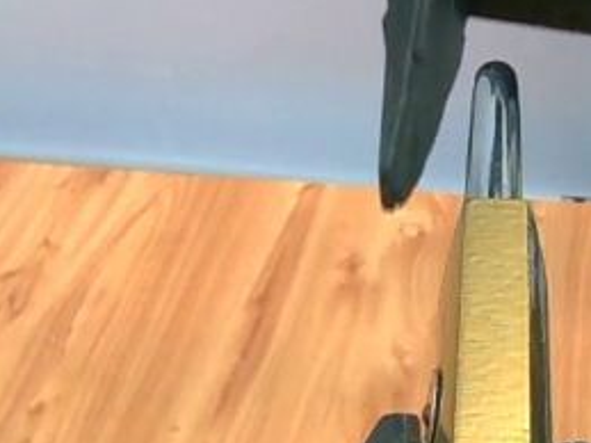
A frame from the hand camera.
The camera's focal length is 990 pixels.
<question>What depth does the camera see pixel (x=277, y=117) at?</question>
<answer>0.878 metres.</answer>
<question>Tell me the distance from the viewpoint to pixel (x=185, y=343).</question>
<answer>0.676 metres.</answer>
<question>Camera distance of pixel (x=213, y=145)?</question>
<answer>0.910 metres.</answer>
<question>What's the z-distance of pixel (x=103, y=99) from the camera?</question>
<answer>0.910 metres.</answer>
